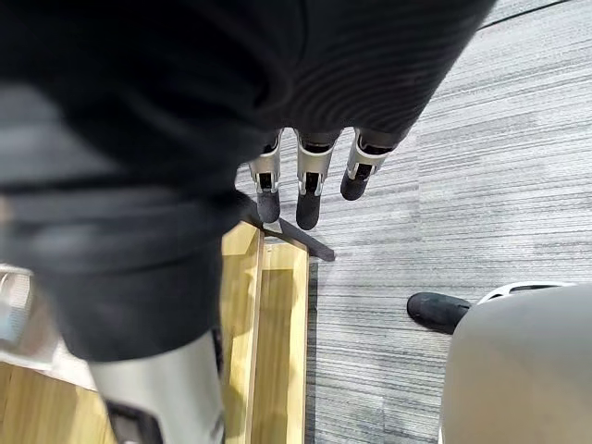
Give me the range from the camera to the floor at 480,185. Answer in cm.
Approximately 51.7cm.

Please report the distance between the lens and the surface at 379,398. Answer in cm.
Approximately 51.0cm.

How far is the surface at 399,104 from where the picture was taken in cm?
Approximately 6.8cm.

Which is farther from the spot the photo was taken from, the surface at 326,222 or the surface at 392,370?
The surface at 326,222.

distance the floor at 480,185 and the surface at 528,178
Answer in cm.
Approximately 7.3cm.

